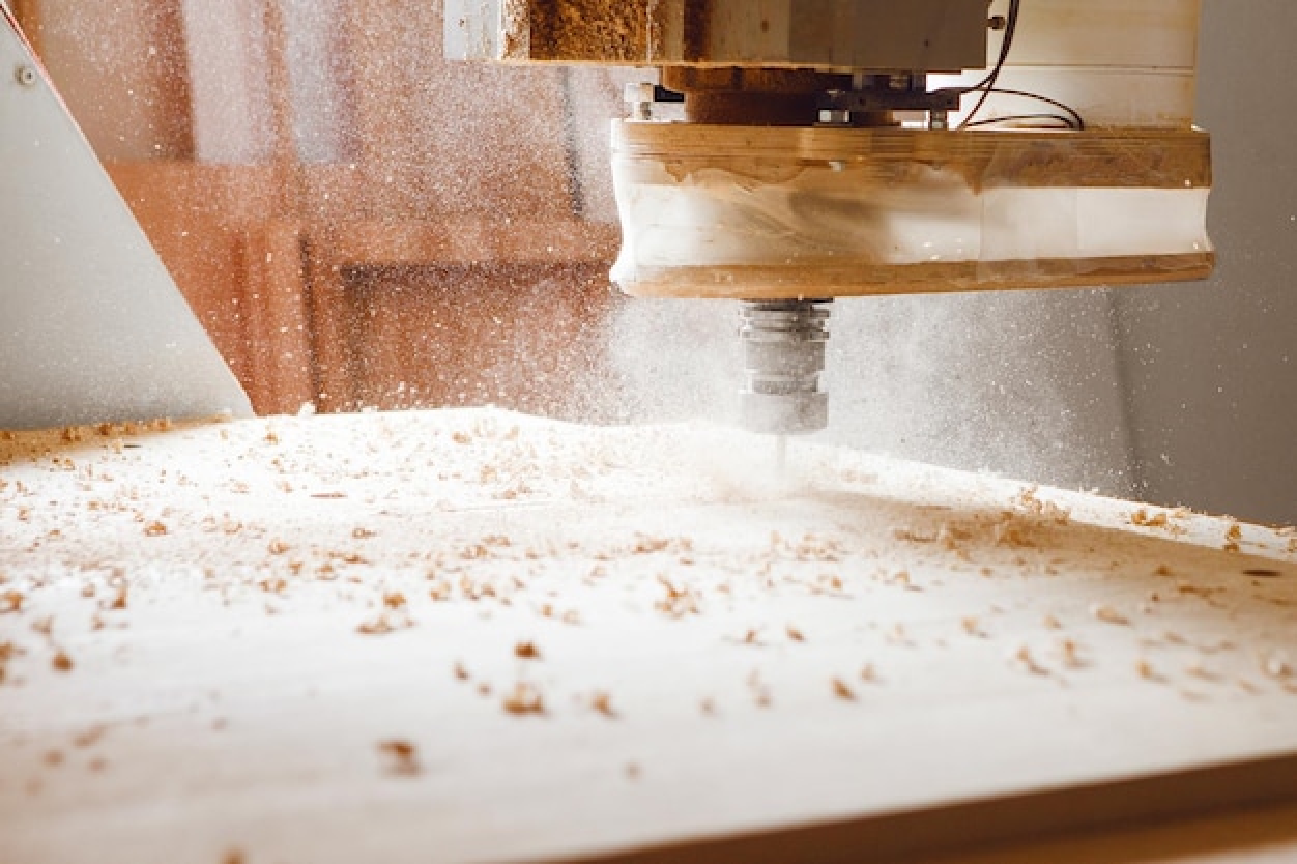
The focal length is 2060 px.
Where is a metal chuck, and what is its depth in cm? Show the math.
Position in the image: (784, 365)
Edge pixels: (784, 301), (784, 434)
Size in the image = 434 - 301 = 133 px
Physical size ≈ 7.3 cm
Distance from the camera = focal length · physical size / size in the image = 2060 · 7.3 / 133 = 113.1 cm
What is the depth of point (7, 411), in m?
1.329
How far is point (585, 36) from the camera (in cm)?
105.1
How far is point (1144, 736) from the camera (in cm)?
81.2
